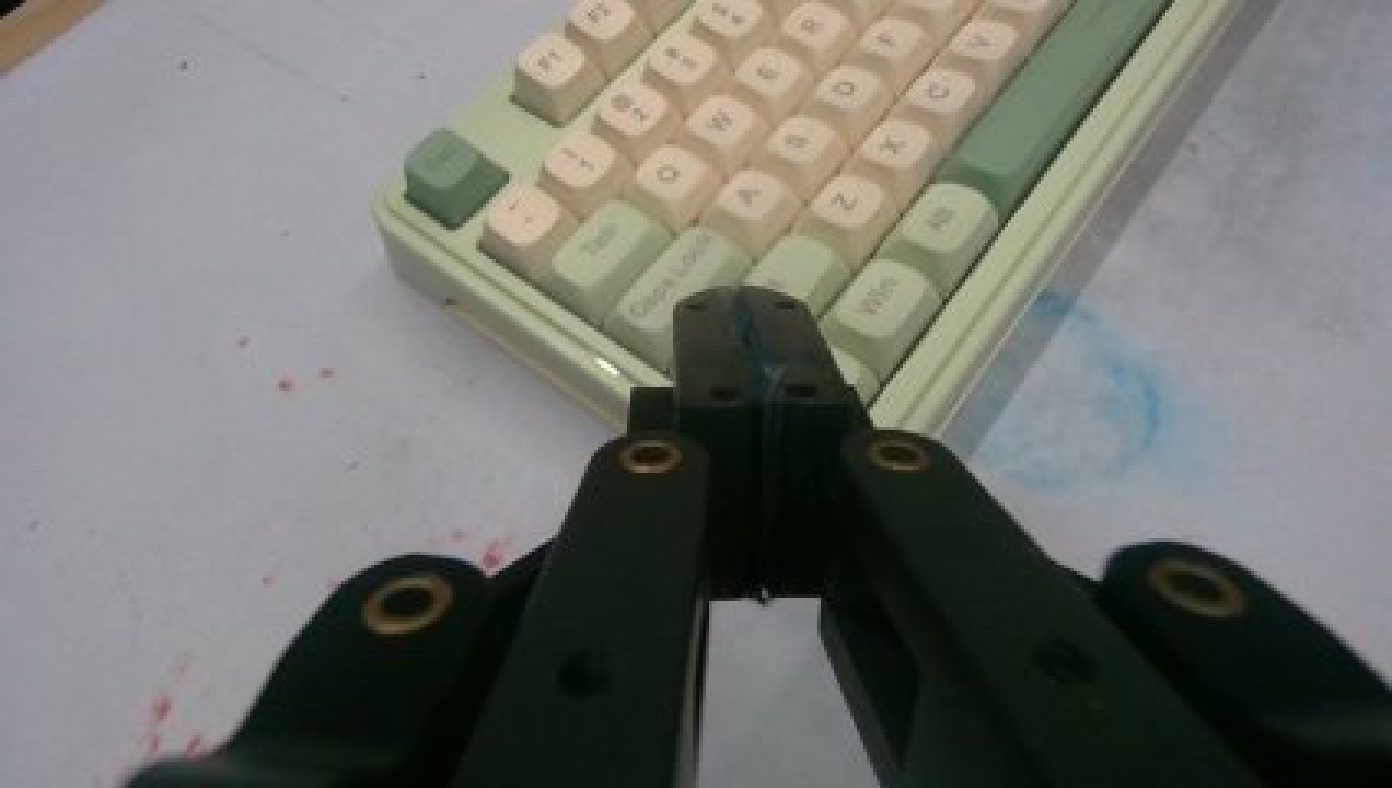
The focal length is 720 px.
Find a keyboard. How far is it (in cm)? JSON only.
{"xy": [789, 162], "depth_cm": 15.8}
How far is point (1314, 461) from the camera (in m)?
0.141
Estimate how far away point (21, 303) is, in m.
0.223
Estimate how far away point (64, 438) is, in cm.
19.6
